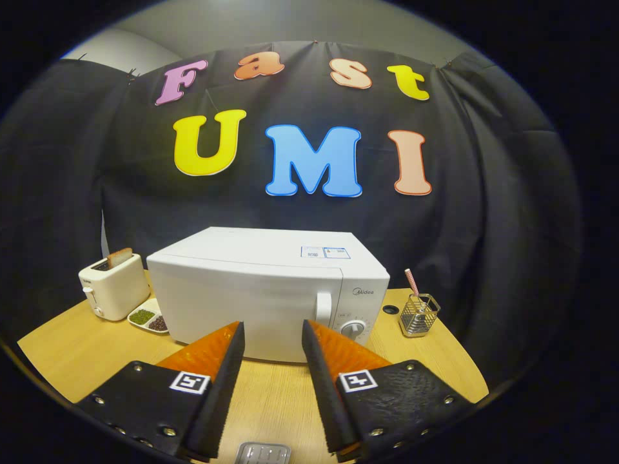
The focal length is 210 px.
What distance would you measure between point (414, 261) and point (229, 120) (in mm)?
959

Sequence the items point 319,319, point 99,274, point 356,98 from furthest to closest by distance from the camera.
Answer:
point 356,98 > point 99,274 > point 319,319

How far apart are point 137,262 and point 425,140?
45.39 inches

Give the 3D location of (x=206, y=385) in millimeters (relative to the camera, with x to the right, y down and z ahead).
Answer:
(-37, 69, 53)

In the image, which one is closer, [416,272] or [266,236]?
[266,236]

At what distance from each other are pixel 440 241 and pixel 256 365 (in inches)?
30.33

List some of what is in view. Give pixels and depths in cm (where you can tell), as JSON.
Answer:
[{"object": "striped straw", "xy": [412, 281], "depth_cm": 45.4}, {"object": "round dial", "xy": [353, 329], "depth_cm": 29.2}, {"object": "light wood-grain table", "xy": [69, 351]}, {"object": "small clear ribbed tray", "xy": [262, 453]}, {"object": "rounded vertical handle", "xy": [323, 308], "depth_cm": 26.0}, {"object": "bread slice", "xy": [119, 258], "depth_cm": 40.4}]

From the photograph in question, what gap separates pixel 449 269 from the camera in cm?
69.2

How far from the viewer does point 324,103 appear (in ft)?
2.210

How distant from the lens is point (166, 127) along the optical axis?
663 millimetres

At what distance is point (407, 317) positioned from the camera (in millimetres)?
468

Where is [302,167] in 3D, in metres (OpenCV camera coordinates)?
(-0.020, -0.264, 0.719)

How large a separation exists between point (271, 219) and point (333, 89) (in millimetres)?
663

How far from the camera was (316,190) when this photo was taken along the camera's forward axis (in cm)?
73.8

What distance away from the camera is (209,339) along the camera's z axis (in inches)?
4.04

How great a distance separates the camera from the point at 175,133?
0.672 metres

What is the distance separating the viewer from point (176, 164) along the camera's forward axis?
0.695m

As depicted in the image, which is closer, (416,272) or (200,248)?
(200,248)
